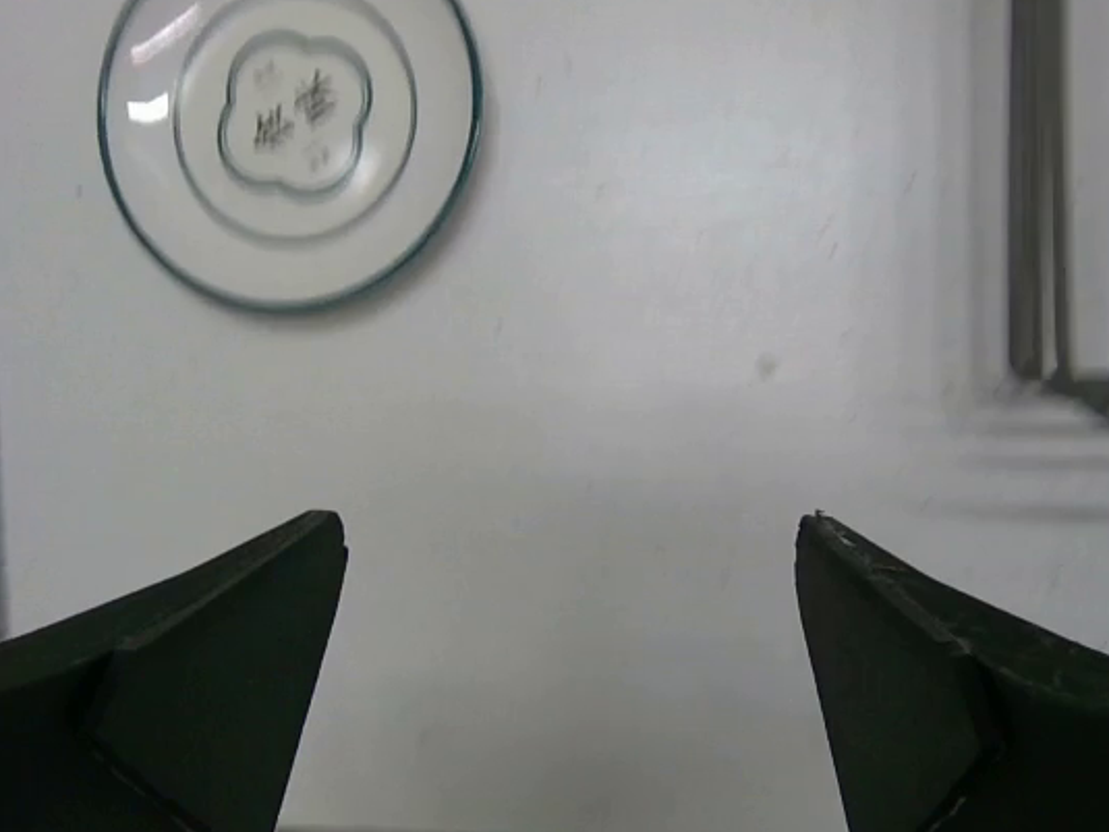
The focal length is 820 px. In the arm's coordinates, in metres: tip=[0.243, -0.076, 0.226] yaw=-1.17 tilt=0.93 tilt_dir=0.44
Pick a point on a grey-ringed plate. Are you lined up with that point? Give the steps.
Grey-ringed plate: at (289, 121)
Spot straight below the gripper: (612, 498)
Error right in the image ≈ -0.152 m
Error up in the image ≈ 0.175 m
Image right, in the arm's axes = (cos(yaw), sin(yaw)) = (cos(-1.17), sin(-1.17)) = (0.390, -0.921)
Image up, in the arm's axes = (-sin(yaw), cos(yaw)) = (0.921, 0.390)
Move = error right × image right + error up × image up = -0.152 × (0.390, -0.921) + 0.175 × (0.921, 0.390) = (0.102, 0.208) m
Goal = tip + move = (0.243, -0.076) + (0.102, 0.208) = (0.345, 0.132) m
Length of the move = √(0.102² + 0.208²) = 0.232 m
Lined up (within 0.02 m)? 0.232 ≥ 0.02, so no
